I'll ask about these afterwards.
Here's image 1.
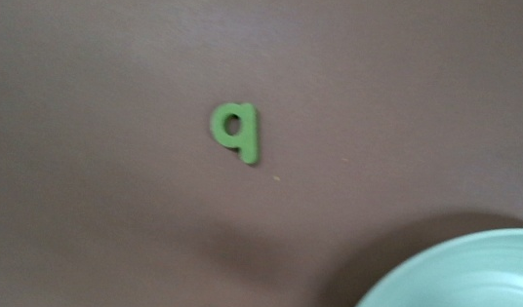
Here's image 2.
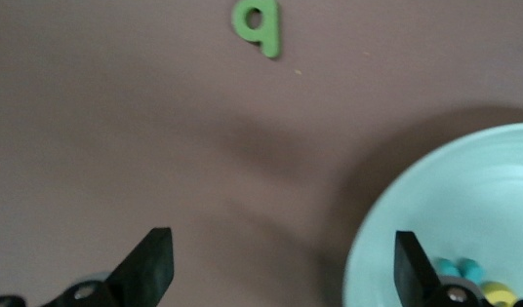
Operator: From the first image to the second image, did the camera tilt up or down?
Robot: down
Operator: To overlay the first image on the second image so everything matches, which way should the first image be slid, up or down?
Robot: up
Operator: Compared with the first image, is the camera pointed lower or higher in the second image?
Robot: lower
